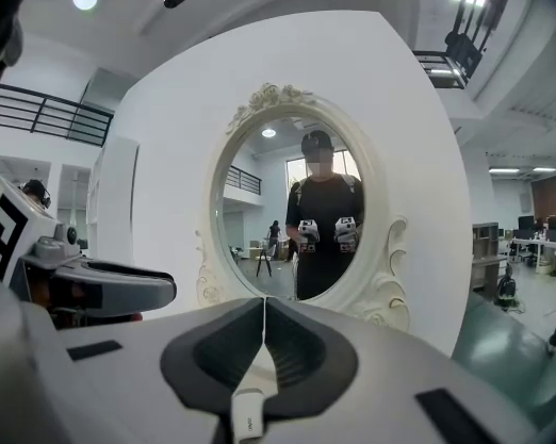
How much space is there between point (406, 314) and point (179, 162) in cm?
91.6

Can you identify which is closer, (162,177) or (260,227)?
(260,227)

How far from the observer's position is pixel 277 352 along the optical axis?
0.286 ft

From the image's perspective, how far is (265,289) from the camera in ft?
1.46

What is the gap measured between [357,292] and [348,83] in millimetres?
529

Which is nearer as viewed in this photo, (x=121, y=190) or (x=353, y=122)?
(x=353, y=122)

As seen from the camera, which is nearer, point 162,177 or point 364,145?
point 364,145

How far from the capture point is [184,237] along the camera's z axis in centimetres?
56.5

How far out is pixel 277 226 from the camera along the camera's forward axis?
445 mm

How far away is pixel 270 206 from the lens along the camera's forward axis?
45.5 centimetres

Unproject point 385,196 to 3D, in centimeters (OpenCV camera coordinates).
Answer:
(21.9, -5.2, 29.4)

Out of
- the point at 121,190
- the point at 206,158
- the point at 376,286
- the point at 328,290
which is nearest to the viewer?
the point at 376,286

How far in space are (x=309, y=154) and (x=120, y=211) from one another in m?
1.25

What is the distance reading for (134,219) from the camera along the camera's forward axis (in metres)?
0.87

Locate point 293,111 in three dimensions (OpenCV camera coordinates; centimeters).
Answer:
(4.6, -31.2, 39.9)

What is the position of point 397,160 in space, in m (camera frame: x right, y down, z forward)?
(0.271, -0.138, 0.303)

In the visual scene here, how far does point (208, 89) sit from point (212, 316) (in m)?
0.86

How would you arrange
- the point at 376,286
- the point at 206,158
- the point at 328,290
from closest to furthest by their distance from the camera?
the point at 376,286, the point at 328,290, the point at 206,158

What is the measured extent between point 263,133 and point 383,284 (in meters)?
0.51

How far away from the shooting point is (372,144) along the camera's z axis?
31.3 centimetres

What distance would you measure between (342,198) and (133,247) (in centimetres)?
129.1

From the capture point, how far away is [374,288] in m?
0.30

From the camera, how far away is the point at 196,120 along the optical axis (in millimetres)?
578
